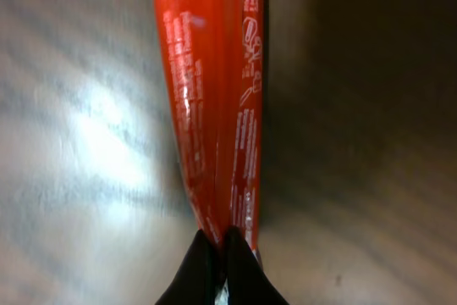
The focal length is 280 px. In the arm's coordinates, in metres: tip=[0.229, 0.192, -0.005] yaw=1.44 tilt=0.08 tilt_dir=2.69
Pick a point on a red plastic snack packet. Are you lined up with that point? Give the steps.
Red plastic snack packet: pixel (210, 29)
Spot straight below the gripper: (211, 235)
Error right in the image ≈ -0.001 m
Error up in the image ≈ 0.070 m
Image right, in the arm's axes = (cos(yaw), sin(yaw)) = (cos(1.44), sin(1.44)) = (0.130, 0.991)
Image up, in the arm's axes = (-sin(yaw), cos(yaw)) = (-0.991, 0.130)
Move = error right × image right + error up × image up = -0.001 × (0.130, 0.991) + 0.070 × (-0.991, 0.130) = (-0.070, 0.008) m
Target = tip + move = (0.229, 0.192) + (-0.070, 0.008) = (0.159, 0.200) m
Distance to move = √((-0.070)² + 0.008²) = 0.070 m
Lined up (within 0.02 m)? 0.070 ≥ 0.02, so no
